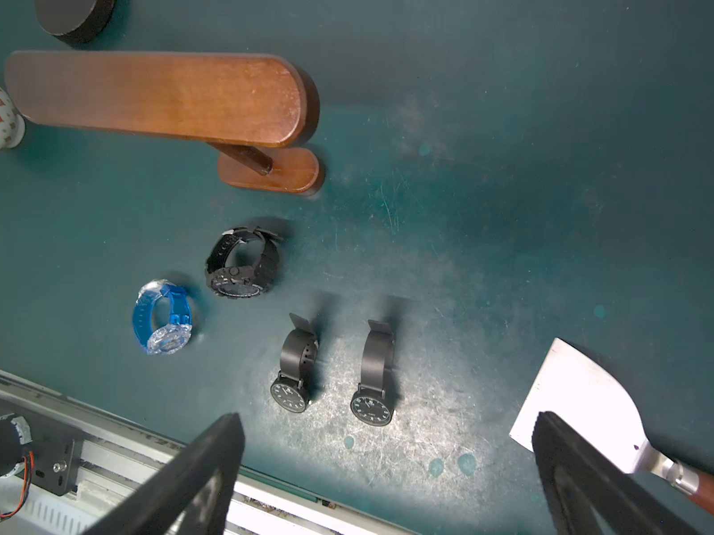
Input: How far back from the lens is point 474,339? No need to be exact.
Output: 28 centimeters
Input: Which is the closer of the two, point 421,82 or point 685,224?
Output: point 685,224
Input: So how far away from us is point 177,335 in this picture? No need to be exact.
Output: 35 centimeters
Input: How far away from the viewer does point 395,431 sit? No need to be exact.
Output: 29 centimeters
